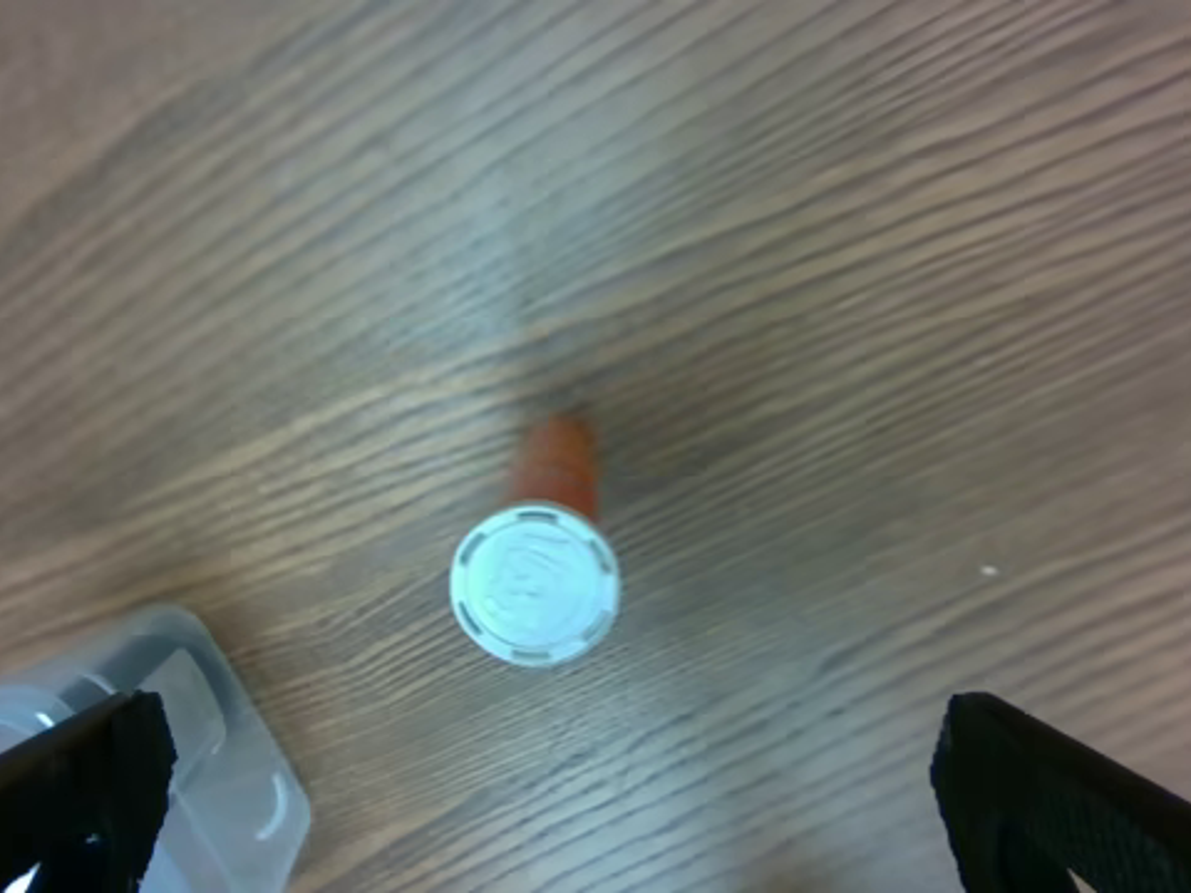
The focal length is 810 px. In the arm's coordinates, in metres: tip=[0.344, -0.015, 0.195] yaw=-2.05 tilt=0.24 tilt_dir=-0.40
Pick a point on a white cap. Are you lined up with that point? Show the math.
White cap: at (534, 571)
Going straight down, the gripper lands at: (549, 552)
Gap right in the picture ≈ -0.002 m
Gap up in the picture ≈ -0.005 m
Picture right, in the arm's axes = (cos(yaw), sin(yaw)) = (cos(-2.05), sin(-2.05)) = (-0.461, -0.887)
Picture up, in the arm's axes = (-sin(yaw), cos(yaw)) = (0.887, -0.461)
Move = gap right × picture right + gap up × picture up = -0.002 × (-0.461, -0.887) + (-0.005) × (0.887, -0.461) = (-0.004, 0.004) m
Goal = tip + move = (0.344, -0.015) + (-0.004, 0.004) = (0.340, -0.011) m
Length of the move = √((-0.004)² + 0.004²) = 0.006 m
Lined up (within 0.02 m)? 0.006 < 0.02, so yes
